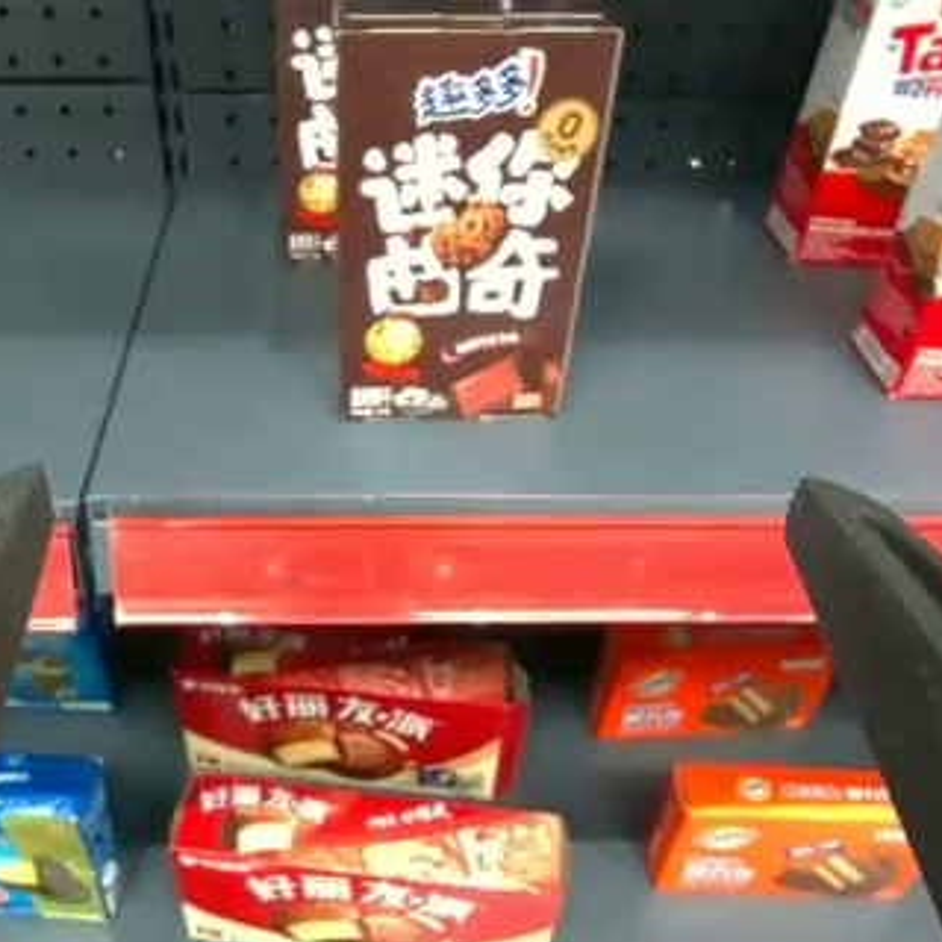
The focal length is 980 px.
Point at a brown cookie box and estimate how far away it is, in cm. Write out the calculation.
Position in the image: (475, 78)
Edges: (342, 210), (593, 210)
Apparent size = 593 − 342 = 251 px
True size ≈ 9.7 cm
Depth = focal length × true size ÷ apparent size = 980 × 9.7 ÷ 251 = 37.9 cm
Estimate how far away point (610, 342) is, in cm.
46.3
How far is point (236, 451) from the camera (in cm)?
39.7
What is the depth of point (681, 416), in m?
0.417
